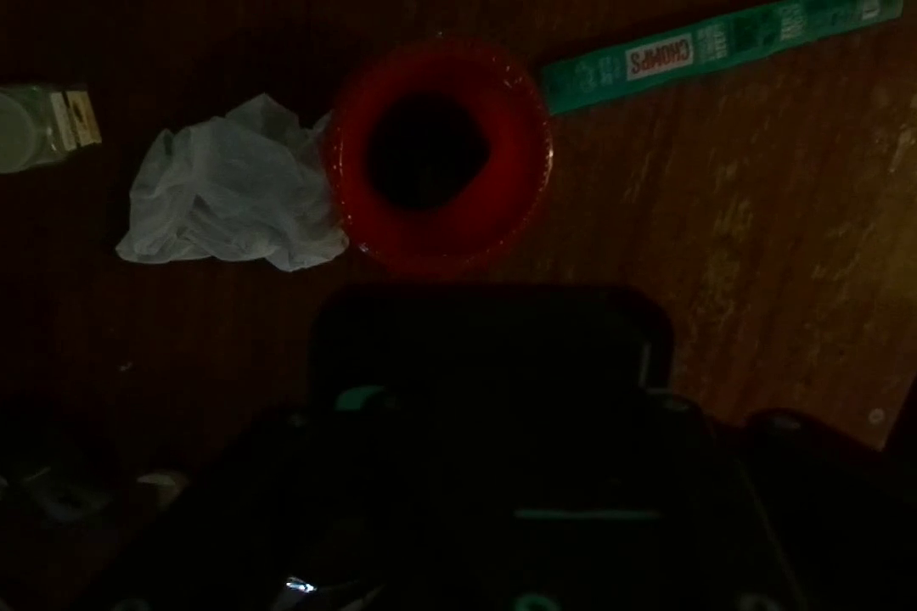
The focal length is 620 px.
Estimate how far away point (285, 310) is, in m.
0.470
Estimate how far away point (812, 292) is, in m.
0.512
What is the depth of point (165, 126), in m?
0.415
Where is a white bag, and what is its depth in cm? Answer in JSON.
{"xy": [232, 200], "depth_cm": 42.4}
